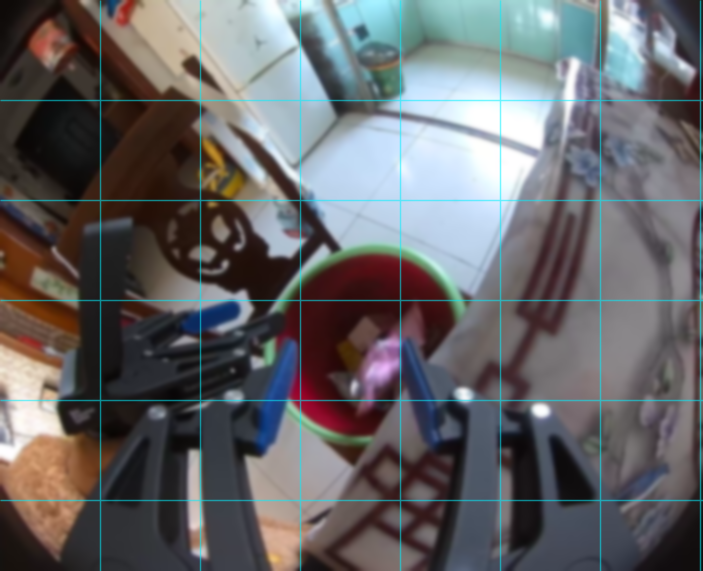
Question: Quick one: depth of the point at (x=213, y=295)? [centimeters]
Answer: 135.1 centimetres

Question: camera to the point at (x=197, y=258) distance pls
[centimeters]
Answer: 45.5 centimetres

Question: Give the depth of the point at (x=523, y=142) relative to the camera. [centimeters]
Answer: 107.3 centimetres

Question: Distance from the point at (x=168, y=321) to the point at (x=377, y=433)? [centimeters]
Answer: 19.9 centimetres

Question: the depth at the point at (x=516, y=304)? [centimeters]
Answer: 18.8 centimetres

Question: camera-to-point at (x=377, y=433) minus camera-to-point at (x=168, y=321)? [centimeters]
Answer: 2.7 centimetres

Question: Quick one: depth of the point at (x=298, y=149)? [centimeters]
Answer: 147.3 centimetres

